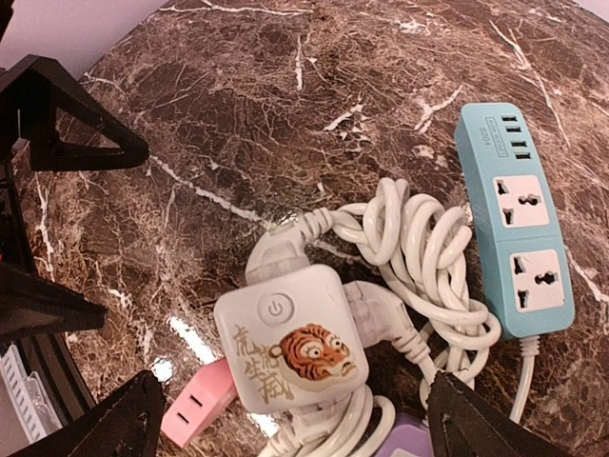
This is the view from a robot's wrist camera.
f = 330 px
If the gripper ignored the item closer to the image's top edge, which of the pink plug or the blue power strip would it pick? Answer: the pink plug
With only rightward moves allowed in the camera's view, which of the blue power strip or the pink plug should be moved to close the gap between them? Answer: the pink plug
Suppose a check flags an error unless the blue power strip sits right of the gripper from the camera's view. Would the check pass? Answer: yes
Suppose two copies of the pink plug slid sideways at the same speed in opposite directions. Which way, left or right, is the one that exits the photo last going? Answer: right
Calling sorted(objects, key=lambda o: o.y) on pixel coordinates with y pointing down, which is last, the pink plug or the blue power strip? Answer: the pink plug
